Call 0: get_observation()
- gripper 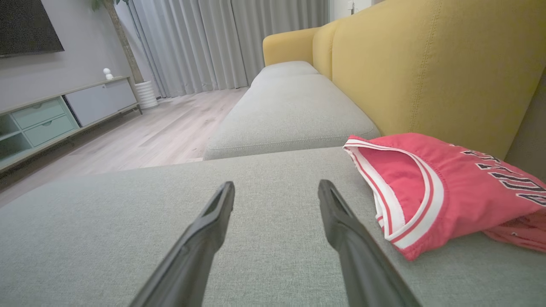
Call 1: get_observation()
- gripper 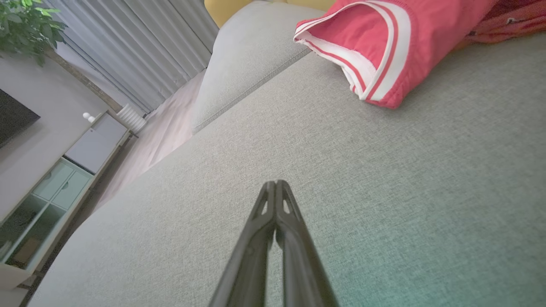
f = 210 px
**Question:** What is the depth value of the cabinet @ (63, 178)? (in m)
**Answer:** about 1.82 meters

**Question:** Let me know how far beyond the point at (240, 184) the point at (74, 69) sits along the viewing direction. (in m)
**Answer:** about 2.35 meters

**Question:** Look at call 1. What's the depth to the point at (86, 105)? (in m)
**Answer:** about 2.74 meters

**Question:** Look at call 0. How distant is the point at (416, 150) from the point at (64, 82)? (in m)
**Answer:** about 3.20 meters

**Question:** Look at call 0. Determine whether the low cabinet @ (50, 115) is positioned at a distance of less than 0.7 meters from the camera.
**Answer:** no

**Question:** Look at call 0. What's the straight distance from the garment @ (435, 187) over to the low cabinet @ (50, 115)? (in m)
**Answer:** about 2.59 meters

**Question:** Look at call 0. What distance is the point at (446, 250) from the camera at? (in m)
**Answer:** about 0.21 meters

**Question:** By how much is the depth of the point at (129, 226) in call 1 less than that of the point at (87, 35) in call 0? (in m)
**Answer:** 2.08 meters

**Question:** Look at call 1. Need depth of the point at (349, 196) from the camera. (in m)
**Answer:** about 0.16 meters

